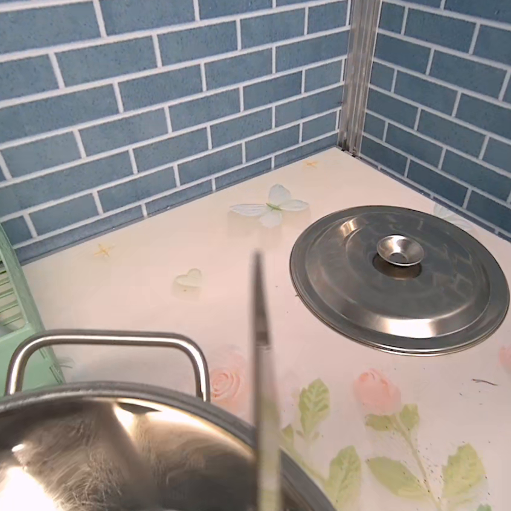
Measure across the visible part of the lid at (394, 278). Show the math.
Actual size ≈ 25.6 cm
Edge pixels: (293, 247), (505, 312)
Size in the image = sqrt((505 - 293)^2 + (312 - 247)^2) = 222 px
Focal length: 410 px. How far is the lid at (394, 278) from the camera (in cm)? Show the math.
Depth = focal length * actual size / size in the image = 410 * 25.6 / 222 = 47.3 cm
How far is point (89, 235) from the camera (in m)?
0.583
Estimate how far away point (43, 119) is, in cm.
47.6
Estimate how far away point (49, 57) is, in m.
0.450
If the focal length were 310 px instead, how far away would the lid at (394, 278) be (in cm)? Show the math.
Depth = focal length * actual size / size in the image = 310 * 25.6 / 222 = 35.7 cm
